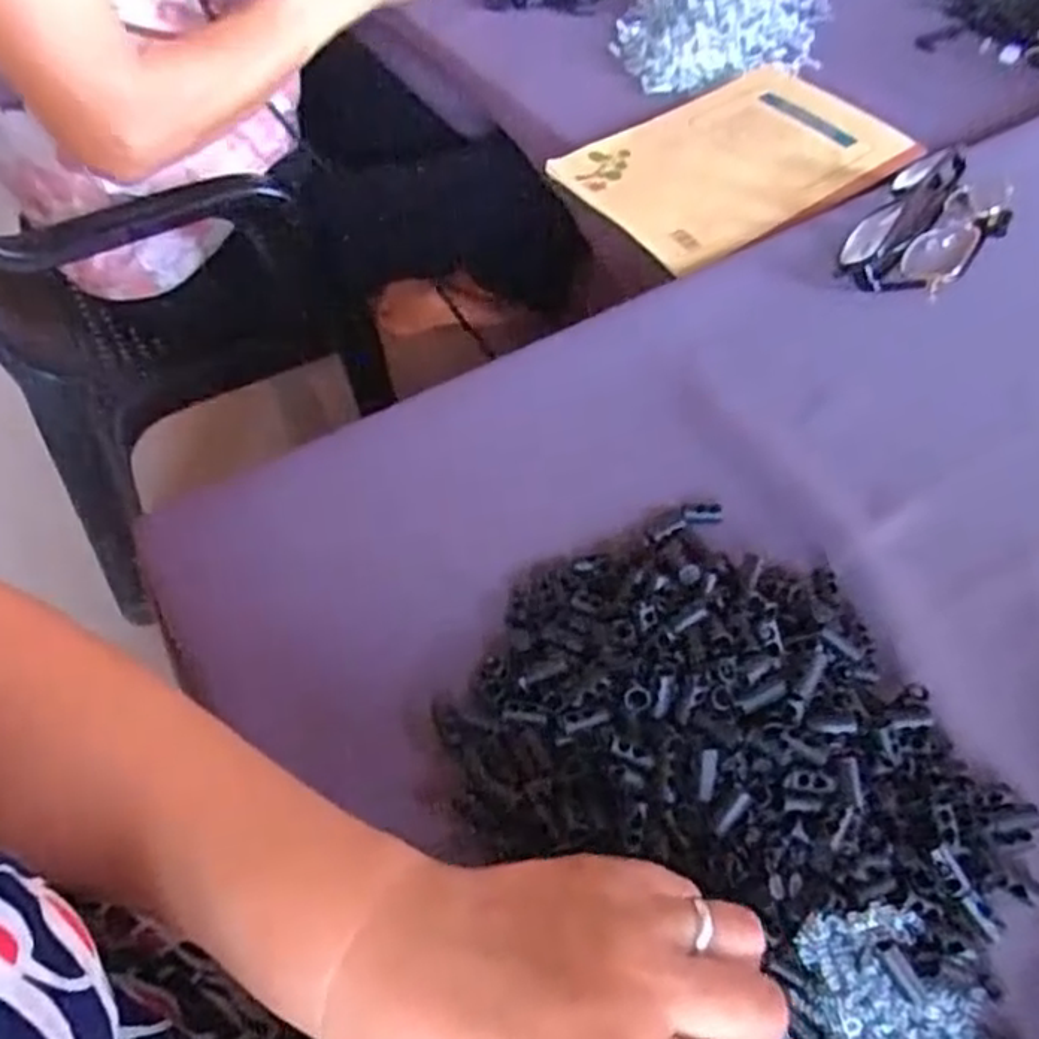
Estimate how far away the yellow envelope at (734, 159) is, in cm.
59.7
